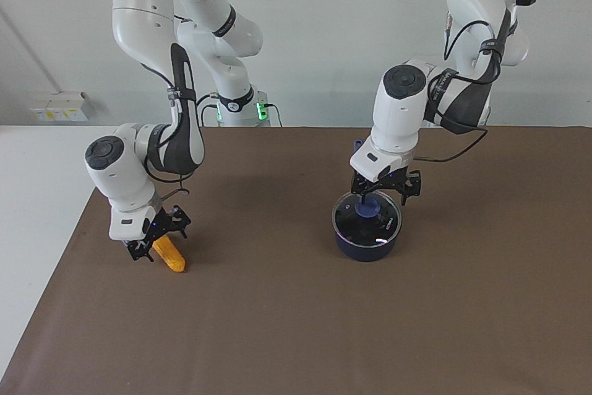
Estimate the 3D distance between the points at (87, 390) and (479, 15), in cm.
106.8
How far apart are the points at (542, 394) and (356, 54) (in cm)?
148.5
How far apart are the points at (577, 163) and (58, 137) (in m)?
1.620
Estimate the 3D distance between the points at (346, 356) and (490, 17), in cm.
73.1
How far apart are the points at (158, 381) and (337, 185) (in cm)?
63.8
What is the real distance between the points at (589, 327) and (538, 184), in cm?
40.9
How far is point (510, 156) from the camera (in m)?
1.170
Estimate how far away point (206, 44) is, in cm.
111.2
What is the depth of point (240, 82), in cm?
124.6
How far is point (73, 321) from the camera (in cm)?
86.0
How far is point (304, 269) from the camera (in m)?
0.946
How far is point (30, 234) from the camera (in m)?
0.990
